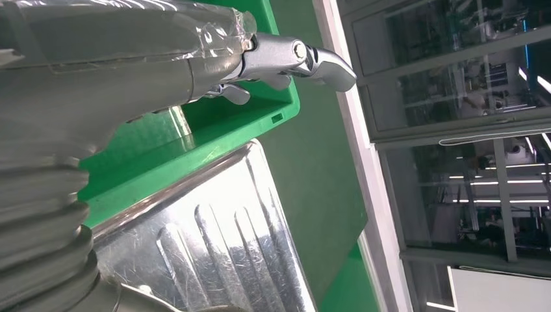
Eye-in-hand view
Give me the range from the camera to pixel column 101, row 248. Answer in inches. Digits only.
7.8
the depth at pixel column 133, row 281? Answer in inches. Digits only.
8.4
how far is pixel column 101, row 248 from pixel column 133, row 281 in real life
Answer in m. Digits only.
0.037
